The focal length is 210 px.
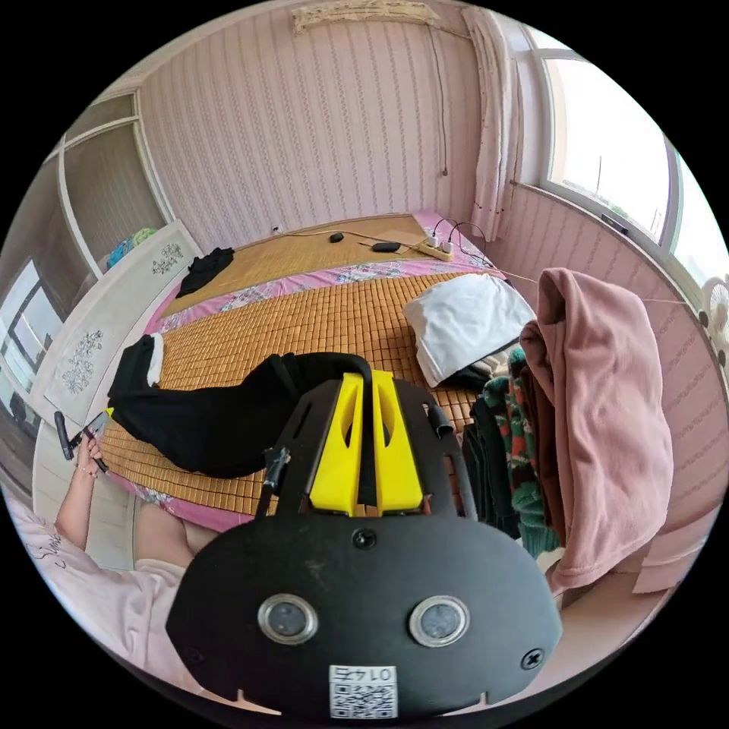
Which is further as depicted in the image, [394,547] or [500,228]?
[500,228]

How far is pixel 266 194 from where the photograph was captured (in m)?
1.080

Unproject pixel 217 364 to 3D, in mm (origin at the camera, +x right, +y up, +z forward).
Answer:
(-491, 24, 603)

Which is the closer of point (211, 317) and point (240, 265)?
point (211, 317)

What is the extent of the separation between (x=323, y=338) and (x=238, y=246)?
1.477m

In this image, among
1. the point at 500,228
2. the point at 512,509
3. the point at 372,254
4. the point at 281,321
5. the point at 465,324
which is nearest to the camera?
the point at 512,509

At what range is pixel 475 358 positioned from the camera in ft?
1.290

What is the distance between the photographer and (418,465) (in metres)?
0.067

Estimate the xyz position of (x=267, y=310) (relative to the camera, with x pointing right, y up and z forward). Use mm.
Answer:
(-367, 228, 726)

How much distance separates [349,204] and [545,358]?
1.573m

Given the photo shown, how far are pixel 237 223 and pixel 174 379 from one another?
52.26 inches

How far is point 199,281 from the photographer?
1.043 meters

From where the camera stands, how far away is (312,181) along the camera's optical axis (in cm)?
106.3

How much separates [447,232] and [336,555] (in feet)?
4.302

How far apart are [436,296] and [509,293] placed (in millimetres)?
201

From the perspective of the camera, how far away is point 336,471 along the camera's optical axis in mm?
66

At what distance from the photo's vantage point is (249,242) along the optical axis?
1.342m

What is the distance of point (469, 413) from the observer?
0.368 m

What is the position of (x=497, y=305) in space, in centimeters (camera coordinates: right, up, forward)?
(30.9, 15.5, 43.3)

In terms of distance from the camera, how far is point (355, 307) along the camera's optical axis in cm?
65.5

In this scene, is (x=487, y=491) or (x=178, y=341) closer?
(x=487, y=491)

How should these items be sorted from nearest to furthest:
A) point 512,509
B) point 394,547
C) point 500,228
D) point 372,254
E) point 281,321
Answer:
point 394,547
point 512,509
point 281,321
point 372,254
point 500,228

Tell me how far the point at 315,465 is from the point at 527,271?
157.8 cm
